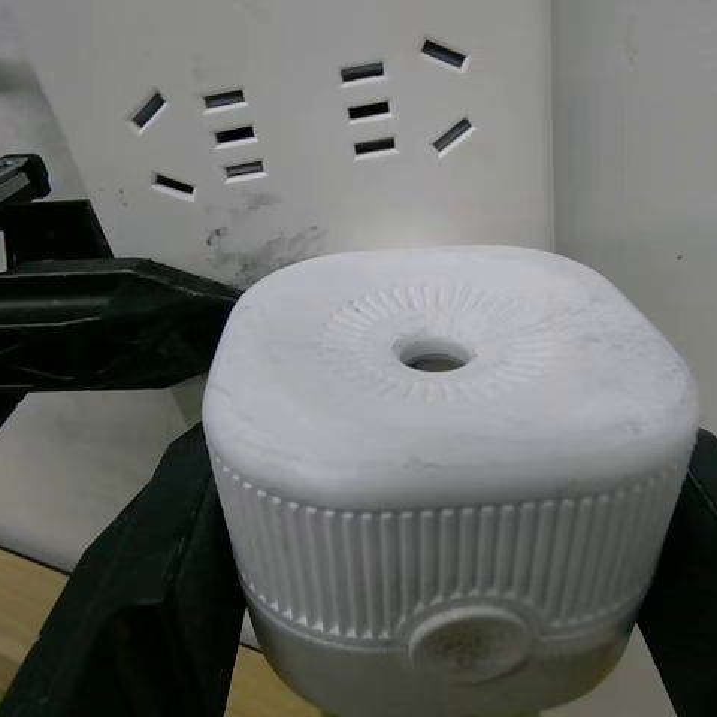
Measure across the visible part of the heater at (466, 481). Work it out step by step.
Physical size ~ 5.1 cm
Edge pixels: (215, 481), (681, 481)
Apparent size = 681 - 215 = 466 px
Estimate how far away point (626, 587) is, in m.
0.067
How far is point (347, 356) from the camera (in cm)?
7.1
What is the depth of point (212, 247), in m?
0.115
